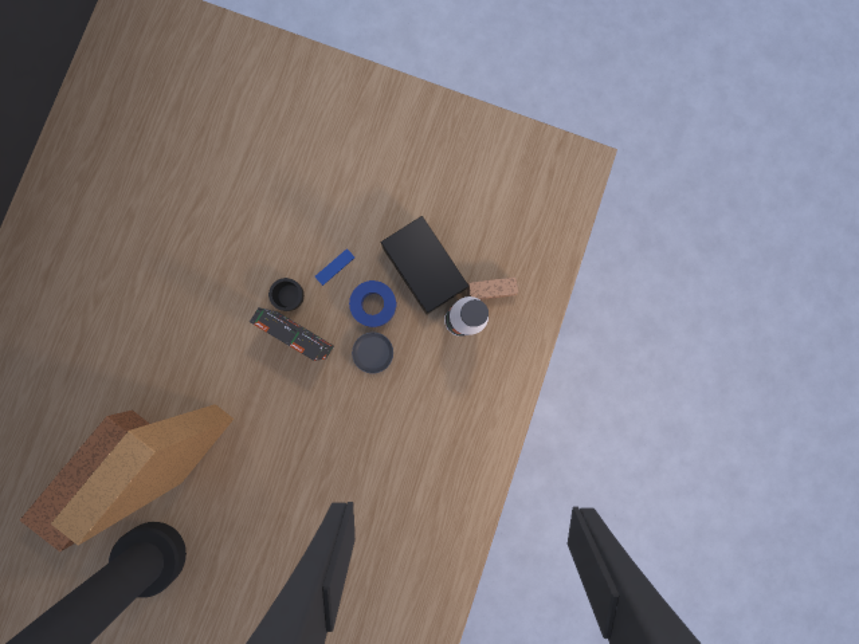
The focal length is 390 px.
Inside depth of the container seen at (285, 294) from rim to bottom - 1.9 centimeters
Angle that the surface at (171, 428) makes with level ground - 90°
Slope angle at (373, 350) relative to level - 0°
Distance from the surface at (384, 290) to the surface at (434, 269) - 7.6 centimeters
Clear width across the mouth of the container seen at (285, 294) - 3.7 centimeters
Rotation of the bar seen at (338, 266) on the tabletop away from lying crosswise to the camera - 42°
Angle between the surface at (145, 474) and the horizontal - 89°
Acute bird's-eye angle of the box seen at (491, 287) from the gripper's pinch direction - 8°
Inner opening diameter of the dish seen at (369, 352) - 5.6 centimeters
